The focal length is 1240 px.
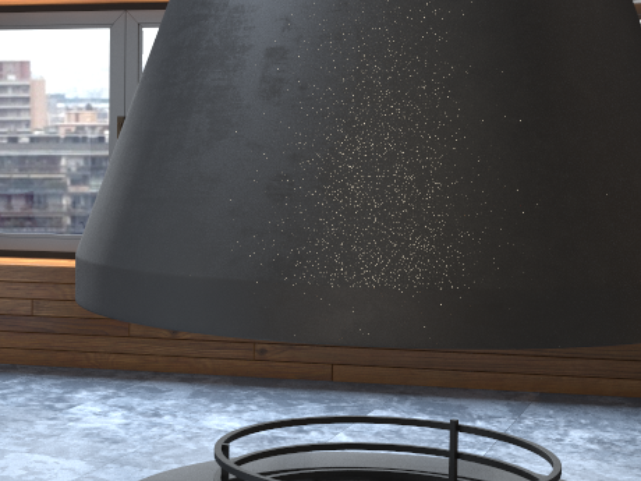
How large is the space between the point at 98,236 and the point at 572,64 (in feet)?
2.74

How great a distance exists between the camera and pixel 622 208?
1.96m

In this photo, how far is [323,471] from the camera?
2739mm

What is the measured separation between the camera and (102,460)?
177 inches

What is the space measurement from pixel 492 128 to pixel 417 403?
3968 millimetres

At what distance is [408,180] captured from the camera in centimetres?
186

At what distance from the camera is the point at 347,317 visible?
1824 millimetres

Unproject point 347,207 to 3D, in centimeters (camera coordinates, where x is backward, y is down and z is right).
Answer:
(-185, -5, 4)

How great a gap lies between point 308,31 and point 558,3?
1.31ft

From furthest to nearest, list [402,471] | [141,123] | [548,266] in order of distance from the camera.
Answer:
[402,471] → [141,123] → [548,266]

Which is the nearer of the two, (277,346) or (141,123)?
(141,123)

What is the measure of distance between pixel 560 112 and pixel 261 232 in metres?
0.49

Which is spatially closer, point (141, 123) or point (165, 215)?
point (165, 215)

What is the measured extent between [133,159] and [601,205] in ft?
2.53

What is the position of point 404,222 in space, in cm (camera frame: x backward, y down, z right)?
(-184, -3, 12)

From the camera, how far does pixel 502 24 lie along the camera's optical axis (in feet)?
6.41

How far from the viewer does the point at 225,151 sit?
76.9 inches

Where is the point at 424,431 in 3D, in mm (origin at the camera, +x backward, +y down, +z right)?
(-5183, 783, 419)

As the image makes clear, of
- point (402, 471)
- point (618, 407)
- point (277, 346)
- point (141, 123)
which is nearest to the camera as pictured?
point (141, 123)

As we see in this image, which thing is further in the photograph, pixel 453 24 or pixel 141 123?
pixel 141 123

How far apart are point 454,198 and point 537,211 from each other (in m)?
0.12

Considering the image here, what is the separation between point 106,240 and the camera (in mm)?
2097

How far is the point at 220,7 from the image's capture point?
2061 mm
